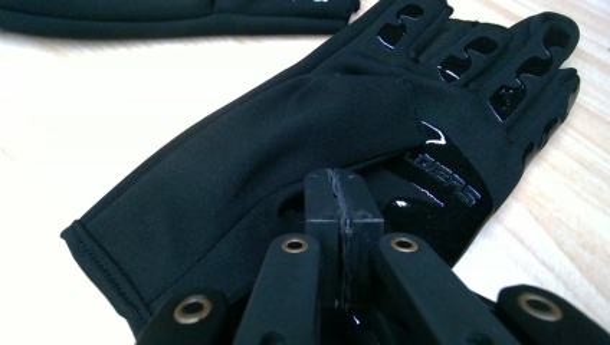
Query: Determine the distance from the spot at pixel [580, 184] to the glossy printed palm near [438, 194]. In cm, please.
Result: 7.7 cm
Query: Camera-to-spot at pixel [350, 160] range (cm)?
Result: 10.6 cm
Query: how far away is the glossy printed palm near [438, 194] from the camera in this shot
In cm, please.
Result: 9.9 cm
